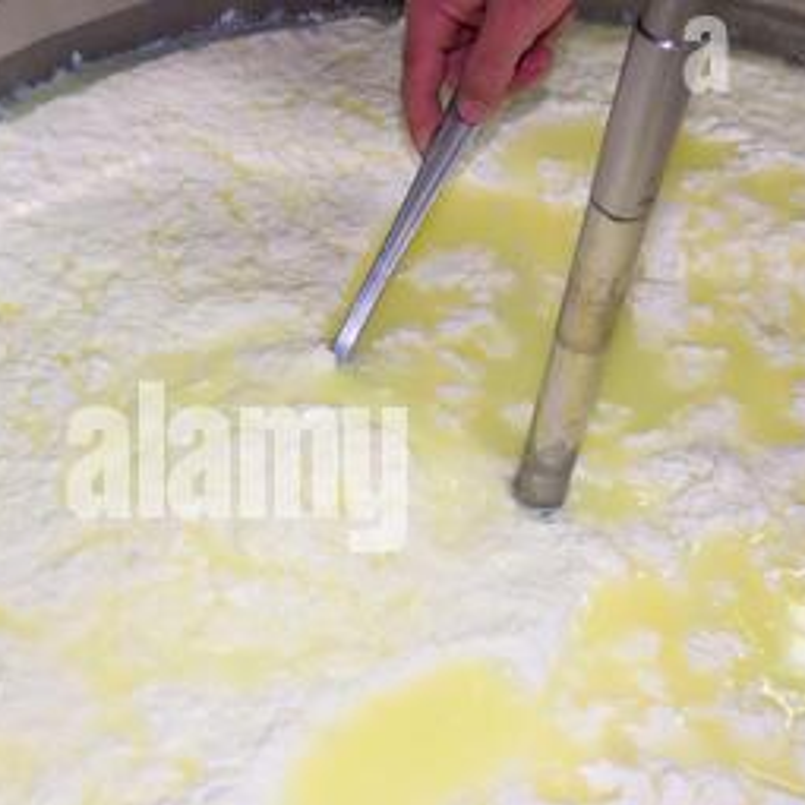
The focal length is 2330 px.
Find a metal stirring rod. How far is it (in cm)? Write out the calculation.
Location: (405, 225)
Edge pixels: (336, 358), (456, 102)
Size in pixels = sqrt((456 - 336)^2 + (358 - 102)^2) = 283 px
True size: about 17.0 cm
Distance = focal length * true size / size in pixels = 2330 * 17.0 / 283 = 140.0 cm
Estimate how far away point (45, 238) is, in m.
1.525
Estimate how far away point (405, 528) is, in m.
1.368
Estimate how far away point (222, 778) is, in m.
1.268
